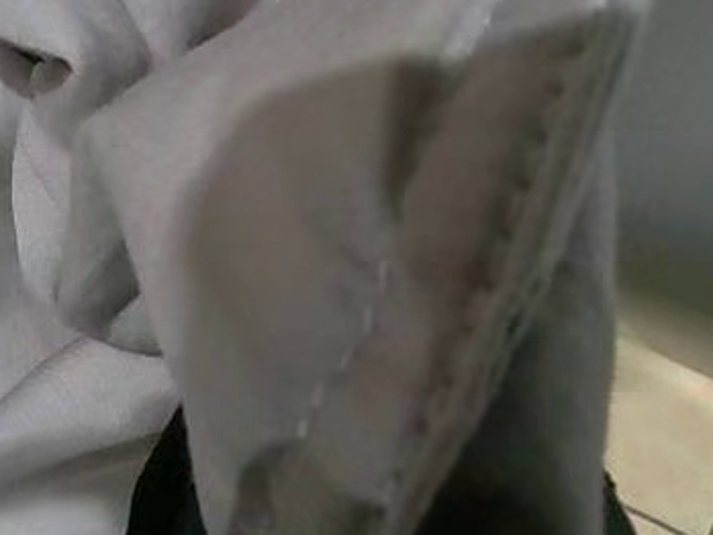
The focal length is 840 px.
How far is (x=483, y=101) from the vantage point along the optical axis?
0.193ft

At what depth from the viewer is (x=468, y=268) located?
5.8cm

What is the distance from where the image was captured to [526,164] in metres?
0.057

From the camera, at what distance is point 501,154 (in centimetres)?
5.8
